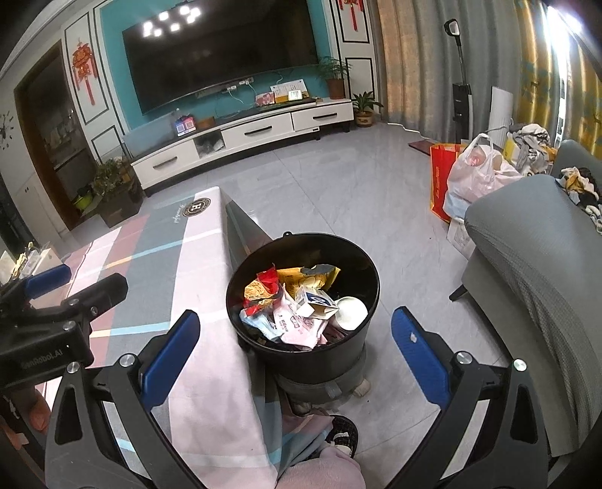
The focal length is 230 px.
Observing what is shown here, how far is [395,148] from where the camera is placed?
1.67 m

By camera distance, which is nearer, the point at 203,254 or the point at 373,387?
the point at 203,254

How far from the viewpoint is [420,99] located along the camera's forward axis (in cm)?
164.3

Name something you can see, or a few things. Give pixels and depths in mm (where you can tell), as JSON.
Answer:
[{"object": "grey sofa", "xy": [534, 240]}, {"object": "TV cabinet", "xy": [244, 131], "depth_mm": 1730}, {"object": "black round trash bin", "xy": [301, 353], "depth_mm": 245}, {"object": "white carton", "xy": [315, 304], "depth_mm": 277}, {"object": "paper cup", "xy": [351, 309], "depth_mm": 302}]

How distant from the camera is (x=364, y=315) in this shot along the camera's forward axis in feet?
0.96

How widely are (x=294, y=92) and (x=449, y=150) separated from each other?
5.071ft

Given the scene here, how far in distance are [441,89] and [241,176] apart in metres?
1.86

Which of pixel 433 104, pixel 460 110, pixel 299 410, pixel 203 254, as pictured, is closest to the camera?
pixel 203 254

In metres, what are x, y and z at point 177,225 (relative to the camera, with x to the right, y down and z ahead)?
(-0.296, -0.046, 0.517)

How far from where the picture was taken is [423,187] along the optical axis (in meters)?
1.21

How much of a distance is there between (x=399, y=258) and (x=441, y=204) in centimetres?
38.4

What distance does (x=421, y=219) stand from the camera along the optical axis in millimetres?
1014

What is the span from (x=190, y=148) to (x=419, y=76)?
84.93 inches

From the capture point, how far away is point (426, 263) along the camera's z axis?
81.8 centimetres

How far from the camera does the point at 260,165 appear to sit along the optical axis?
5.777ft

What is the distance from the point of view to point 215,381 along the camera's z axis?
24.2 centimetres

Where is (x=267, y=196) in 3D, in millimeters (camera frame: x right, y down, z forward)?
(-183, -291, 1377)

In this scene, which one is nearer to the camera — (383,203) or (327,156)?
(383,203)
